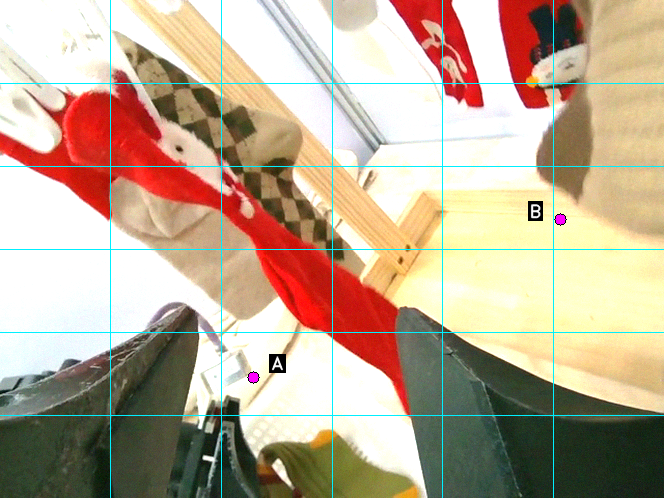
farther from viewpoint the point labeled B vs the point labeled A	the point labeled A
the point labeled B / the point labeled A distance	48.5cm
